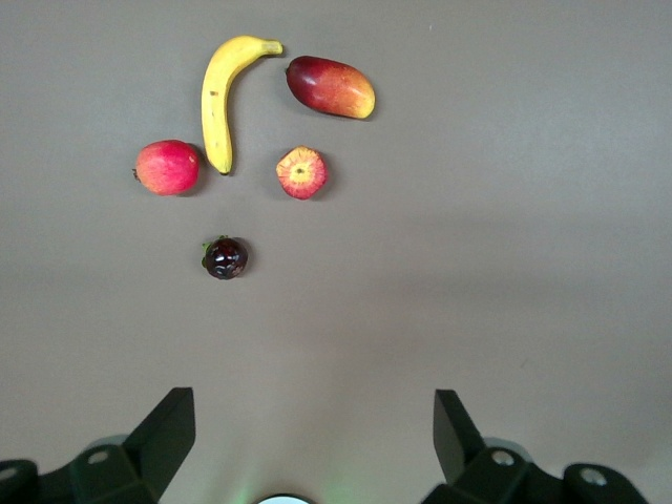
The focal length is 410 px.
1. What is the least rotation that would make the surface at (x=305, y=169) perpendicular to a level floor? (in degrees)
84
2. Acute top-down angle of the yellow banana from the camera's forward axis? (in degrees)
24
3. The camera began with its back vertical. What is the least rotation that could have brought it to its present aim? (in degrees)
78
